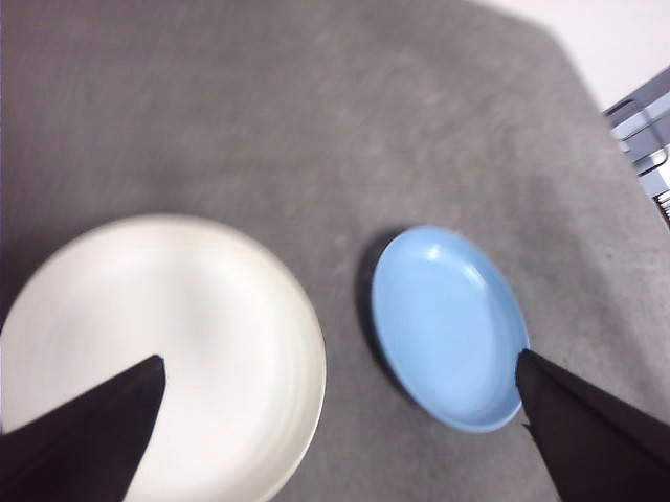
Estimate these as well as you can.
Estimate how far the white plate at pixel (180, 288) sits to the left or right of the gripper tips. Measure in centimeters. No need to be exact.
left by 12 cm
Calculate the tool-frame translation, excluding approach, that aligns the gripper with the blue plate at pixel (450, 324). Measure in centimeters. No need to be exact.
right by 11 cm, down by 16 cm
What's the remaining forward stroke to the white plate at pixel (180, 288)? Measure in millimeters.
approximately 210 mm
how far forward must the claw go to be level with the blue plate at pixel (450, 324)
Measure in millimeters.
approximately 315 mm
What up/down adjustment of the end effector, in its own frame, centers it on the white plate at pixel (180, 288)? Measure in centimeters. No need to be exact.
down by 8 cm
